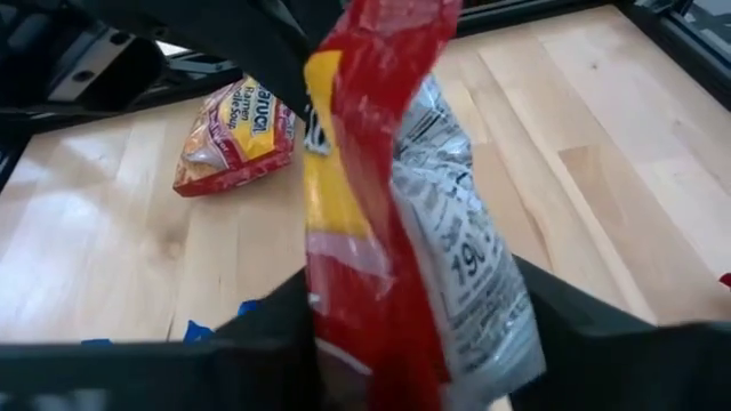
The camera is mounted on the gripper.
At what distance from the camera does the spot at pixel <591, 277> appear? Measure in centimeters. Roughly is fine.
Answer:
The camera is 25 cm from the spot at pixel <591, 277>.
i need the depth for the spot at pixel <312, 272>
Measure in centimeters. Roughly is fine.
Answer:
Depth: 7 cm.
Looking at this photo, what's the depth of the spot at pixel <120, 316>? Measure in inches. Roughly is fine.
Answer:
Depth: 12 in.
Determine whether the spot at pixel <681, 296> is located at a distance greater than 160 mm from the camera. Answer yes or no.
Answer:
yes
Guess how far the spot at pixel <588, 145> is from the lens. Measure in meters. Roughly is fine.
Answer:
Estimated at 0.31 m.
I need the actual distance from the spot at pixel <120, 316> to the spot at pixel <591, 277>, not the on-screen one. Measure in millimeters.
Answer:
356 mm
